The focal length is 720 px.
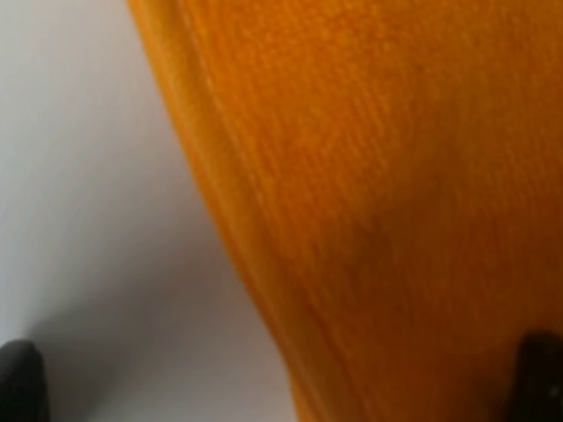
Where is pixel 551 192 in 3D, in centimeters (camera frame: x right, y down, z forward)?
(3.8, -0.3, 10.6)

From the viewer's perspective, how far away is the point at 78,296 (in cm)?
10.1

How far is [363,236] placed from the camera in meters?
0.102

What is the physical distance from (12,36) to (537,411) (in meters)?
0.085

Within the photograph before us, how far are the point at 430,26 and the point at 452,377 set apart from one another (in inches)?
2.00

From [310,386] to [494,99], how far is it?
48 millimetres

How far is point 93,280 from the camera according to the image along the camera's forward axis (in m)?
0.101

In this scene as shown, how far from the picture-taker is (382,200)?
10.1 cm

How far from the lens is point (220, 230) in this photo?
103mm

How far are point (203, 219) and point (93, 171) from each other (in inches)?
0.67

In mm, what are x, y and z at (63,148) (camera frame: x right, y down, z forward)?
(-29, -8, 94)

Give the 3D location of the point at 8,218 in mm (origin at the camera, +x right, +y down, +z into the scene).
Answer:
(-36, 1, 94)

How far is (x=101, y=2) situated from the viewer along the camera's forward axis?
3.57 inches

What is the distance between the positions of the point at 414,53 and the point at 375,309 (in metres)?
0.036

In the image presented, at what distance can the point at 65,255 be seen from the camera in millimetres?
98

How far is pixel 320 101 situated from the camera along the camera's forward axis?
0.320ft

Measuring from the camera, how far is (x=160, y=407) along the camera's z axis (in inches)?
4.26
